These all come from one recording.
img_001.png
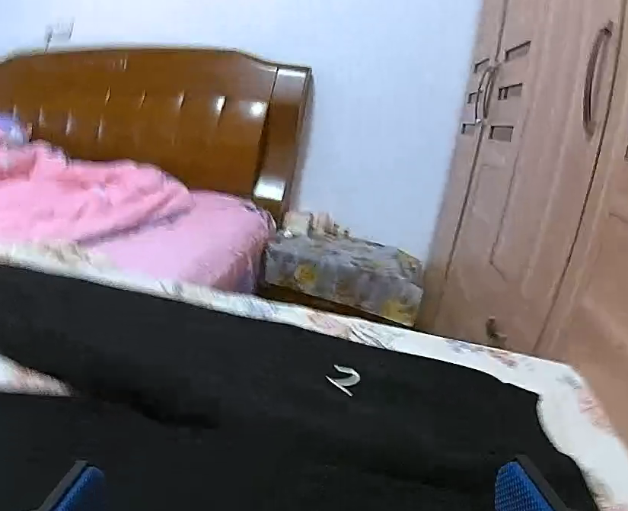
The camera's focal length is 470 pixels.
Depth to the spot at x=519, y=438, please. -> Approximately 13.7 inches
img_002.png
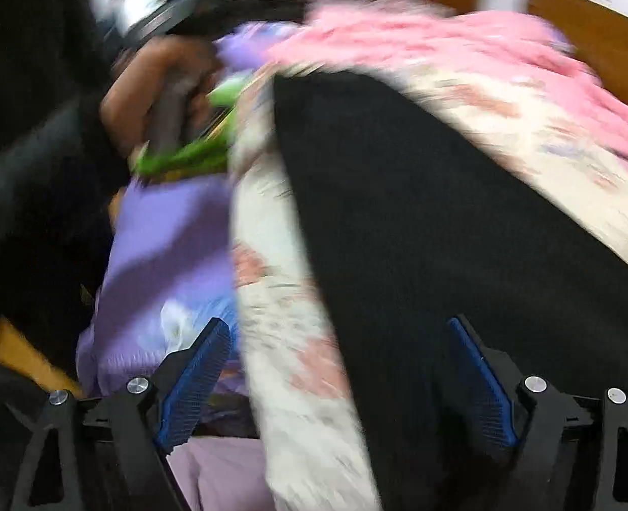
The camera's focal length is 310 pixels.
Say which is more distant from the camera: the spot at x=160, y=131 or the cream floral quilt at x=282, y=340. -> The spot at x=160, y=131
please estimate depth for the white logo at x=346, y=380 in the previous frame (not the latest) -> Approximately 15.7 inches
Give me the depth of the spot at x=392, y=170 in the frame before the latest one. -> Approximately 71.6 inches
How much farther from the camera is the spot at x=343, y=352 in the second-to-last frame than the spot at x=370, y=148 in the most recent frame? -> 7.7 inches
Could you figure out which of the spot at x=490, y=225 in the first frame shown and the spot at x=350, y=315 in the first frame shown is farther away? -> The spot at x=350, y=315 in the first frame shown
